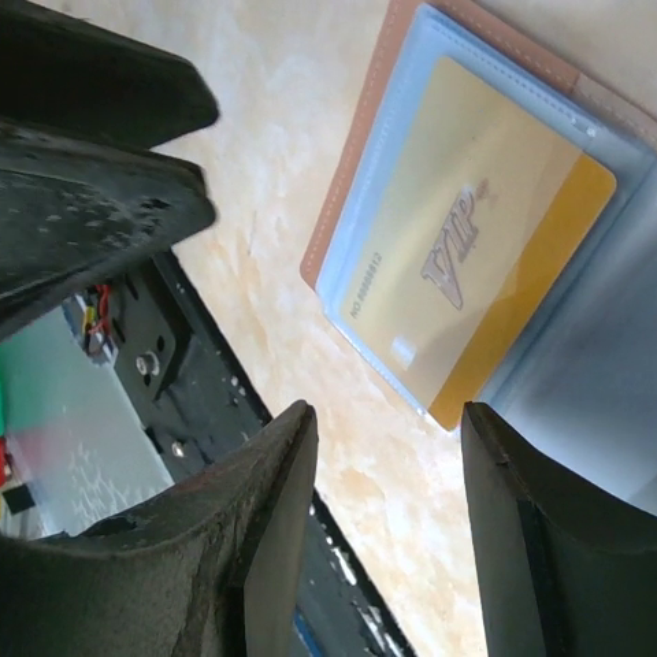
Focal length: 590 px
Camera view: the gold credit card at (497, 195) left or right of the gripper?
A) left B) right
B

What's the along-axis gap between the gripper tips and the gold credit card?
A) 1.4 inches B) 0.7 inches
A

